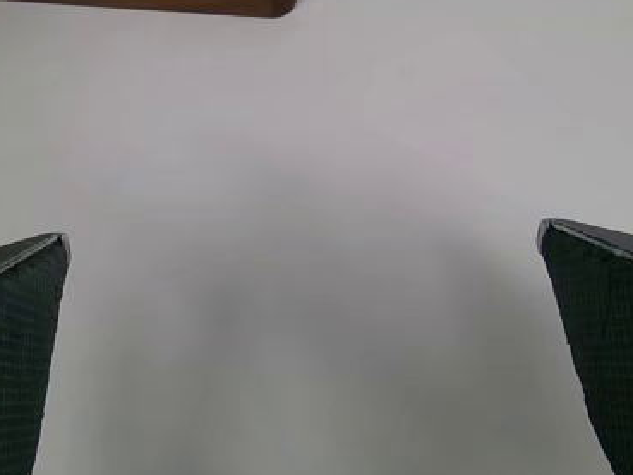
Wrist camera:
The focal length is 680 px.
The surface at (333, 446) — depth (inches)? 5.6 inches
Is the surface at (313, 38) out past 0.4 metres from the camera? Nope
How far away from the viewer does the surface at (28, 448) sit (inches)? 3.2 inches
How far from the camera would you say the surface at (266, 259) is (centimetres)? 16.7 centimetres
